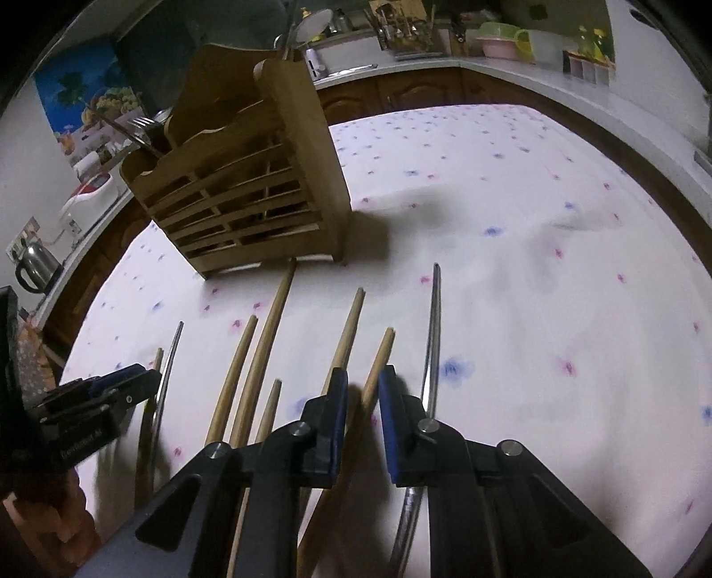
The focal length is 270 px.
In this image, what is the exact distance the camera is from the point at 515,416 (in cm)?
9.8

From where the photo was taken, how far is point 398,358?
0.434 ft

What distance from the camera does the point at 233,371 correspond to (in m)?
0.152

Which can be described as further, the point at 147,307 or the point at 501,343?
the point at 147,307

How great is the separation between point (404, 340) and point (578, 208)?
0.585 feet

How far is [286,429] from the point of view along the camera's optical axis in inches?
2.88

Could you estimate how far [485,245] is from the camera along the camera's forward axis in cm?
16.0

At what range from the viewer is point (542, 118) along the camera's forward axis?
0.278 m

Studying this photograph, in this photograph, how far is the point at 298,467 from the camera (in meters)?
0.061

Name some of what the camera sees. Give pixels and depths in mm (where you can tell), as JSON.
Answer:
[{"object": "kettle", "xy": [34, 262]}, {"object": "slatted wooden utensil holder", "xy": [249, 209], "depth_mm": 160}]

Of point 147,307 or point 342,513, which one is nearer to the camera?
point 342,513

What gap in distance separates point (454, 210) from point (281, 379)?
16.6cm

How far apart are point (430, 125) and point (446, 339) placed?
1.113 feet

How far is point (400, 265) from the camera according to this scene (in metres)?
0.169

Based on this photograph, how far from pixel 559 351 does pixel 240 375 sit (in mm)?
176

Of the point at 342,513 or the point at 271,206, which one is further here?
the point at 271,206

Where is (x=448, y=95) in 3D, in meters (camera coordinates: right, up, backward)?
(0.366, 0.879, -0.855)

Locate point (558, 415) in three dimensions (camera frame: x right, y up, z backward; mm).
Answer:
(87, -49, -91)
